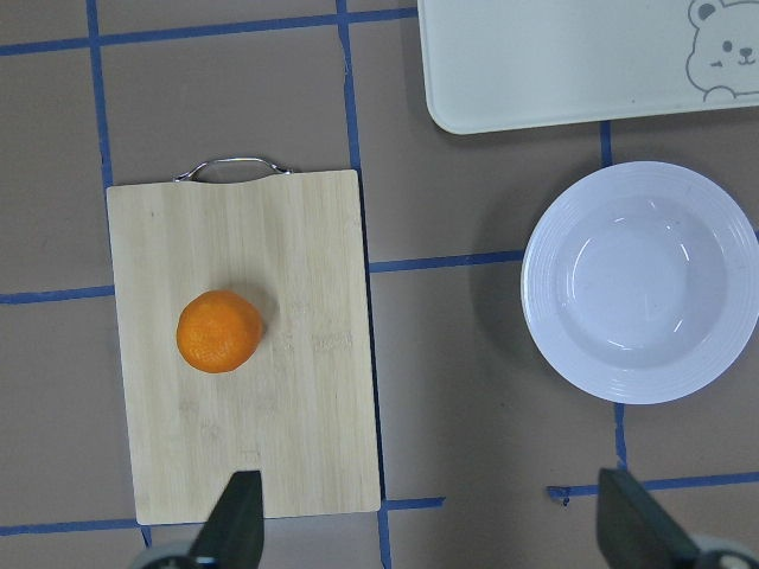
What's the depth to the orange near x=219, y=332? The depth is 46.5 centimetres.
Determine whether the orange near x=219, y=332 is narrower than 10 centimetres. yes
